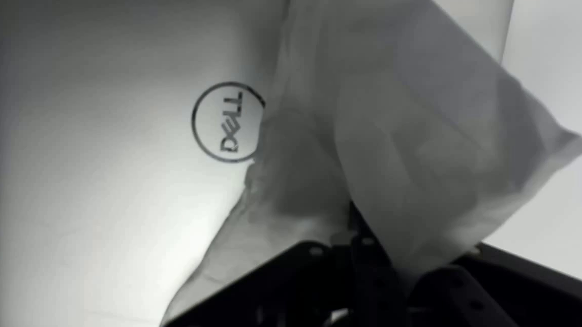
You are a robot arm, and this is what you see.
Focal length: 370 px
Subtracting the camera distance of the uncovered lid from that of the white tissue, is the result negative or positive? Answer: negative
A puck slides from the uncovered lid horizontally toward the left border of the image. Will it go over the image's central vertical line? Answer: no
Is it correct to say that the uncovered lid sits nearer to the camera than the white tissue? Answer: no
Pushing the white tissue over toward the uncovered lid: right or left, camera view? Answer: left
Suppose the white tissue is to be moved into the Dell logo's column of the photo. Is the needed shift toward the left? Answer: yes
